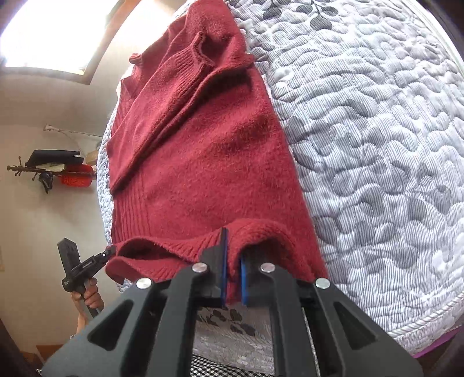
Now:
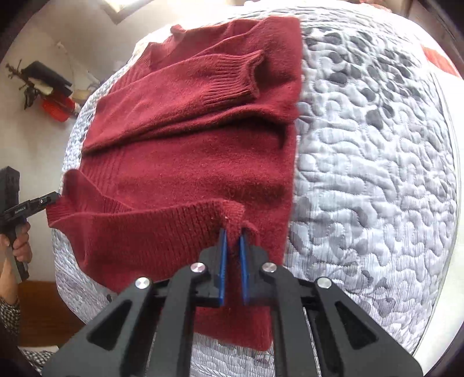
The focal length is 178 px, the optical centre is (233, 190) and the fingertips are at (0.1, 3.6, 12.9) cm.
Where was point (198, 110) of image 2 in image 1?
[178, 103]
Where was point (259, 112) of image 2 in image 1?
[217, 73]
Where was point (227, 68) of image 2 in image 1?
[184, 61]
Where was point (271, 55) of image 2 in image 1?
[208, 30]
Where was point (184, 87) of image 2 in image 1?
[162, 94]
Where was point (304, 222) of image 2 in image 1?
[304, 139]
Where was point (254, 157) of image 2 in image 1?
[234, 110]
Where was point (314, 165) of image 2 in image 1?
[286, 87]
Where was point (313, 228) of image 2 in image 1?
[315, 140]
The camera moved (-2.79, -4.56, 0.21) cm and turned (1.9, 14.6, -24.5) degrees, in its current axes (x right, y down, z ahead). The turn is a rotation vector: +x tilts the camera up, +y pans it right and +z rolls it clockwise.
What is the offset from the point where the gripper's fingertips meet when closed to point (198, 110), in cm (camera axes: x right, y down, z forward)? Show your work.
In image 1: (178, 103)
Lens distortion: too large to triangulate
Depth by eye ~ 18.8 cm
Right of the camera ~ -4.0 cm
Down from the camera ~ -9.2 cm
From the fingertips = (right, down, depth) - fingertips = (-4.0, -9.2, 18.8) - (0.1, 3.6, 12.9) = (-4.1, -12.8, 5.9) cm
Between the fingers? no
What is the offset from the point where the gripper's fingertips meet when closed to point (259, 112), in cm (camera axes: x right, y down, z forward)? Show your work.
In image 1: (217, 73)
Lens distortion: too large to triangulate
Depth by eye ~ 15.2 cm
Right of the camera ~ 2.4 cm
Down from the camera ~ -7.2 cm
From the fingertips = (right, down, depth) - fingertips = (2.4, -7.2, 15.2) - (0.1, 3.6, 12.9) = (2.3, -10.8, 2.3) cm
Between the fingers? no
